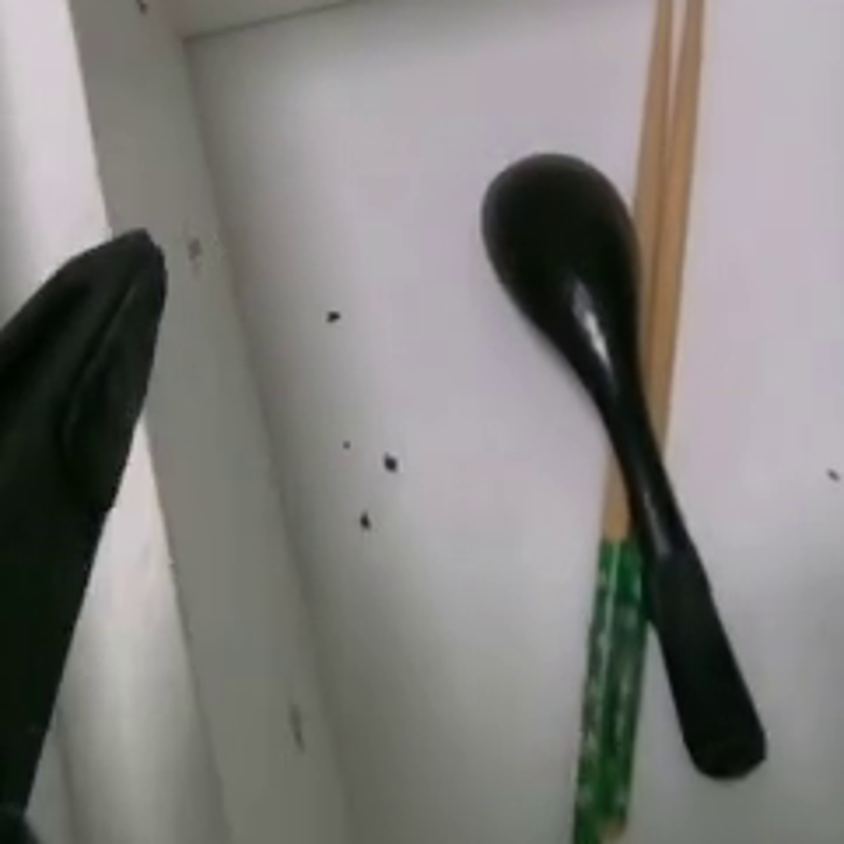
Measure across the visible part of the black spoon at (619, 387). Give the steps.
Actual size ≈ 15.8 cm
Endpoints: (527, 158), (766, 753)
Apparent size = √((766 - 527)² + (753 - 158)²) = 641 px
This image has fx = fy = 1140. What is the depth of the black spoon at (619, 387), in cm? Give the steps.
Depth = focal length · actual size / apparent size = 1140 · 15.8 / 641 = 28.1 cm
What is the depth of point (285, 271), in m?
0.303
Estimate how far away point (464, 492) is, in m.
0.285
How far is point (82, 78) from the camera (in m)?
0.176
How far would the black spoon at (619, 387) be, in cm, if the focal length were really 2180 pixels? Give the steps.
Depth = focal length · actual size / apparent size = 2180 · 15.8 / 641 = 53.7 cm
